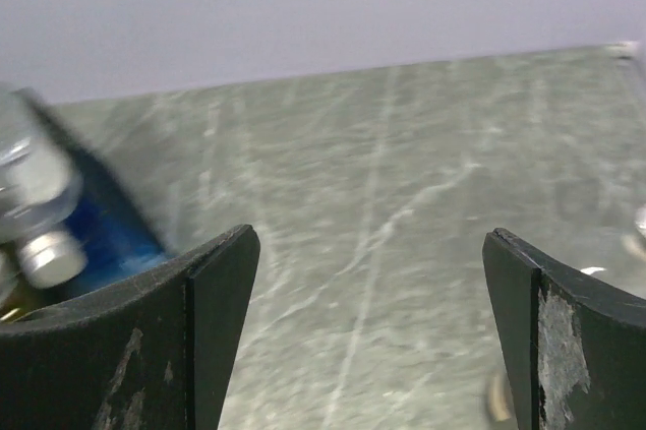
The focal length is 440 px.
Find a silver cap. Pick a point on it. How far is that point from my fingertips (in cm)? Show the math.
Where the fingertips would meet: pixel (370, 239), depth ≈ 14.9 cm
Silver cap: pixel (51, 257), depth ≈ 34.7 cm
Ahead = object depth - fingertip depth = 34.7 - 14.9 = 19.8 cm
Right of the fingertips ≈ -26.1 cm
Down from the fingertips ≈ 4.0 cm
Distance = √(ahead² + right² + down²) = √(19.8² + (-26.1)² + 4.0²) = 33.0 cm
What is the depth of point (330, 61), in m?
0.66
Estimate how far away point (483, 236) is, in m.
0.52
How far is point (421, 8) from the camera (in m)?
0.60
